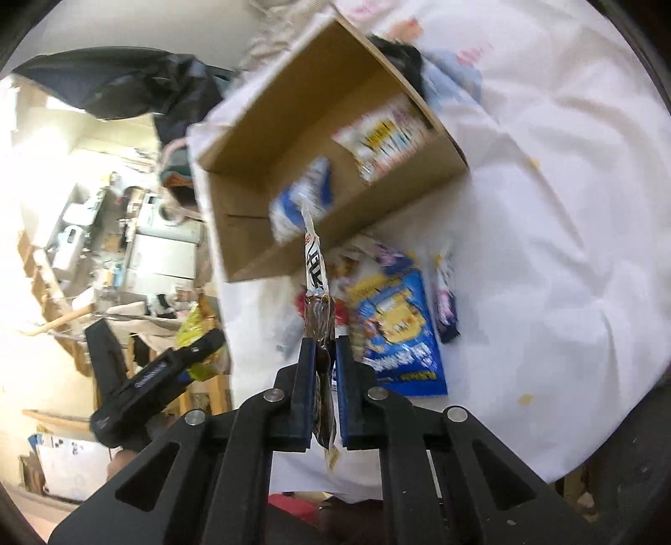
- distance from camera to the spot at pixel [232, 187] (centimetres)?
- 35.6 cm
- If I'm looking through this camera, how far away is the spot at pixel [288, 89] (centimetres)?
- 23.7 cm
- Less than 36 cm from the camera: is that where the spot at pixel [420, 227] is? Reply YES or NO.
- YES
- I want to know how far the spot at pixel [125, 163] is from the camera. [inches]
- 87.6 in
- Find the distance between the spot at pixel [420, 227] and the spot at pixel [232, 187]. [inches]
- 10.9 in
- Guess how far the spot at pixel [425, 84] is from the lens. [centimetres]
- 21.7 cm
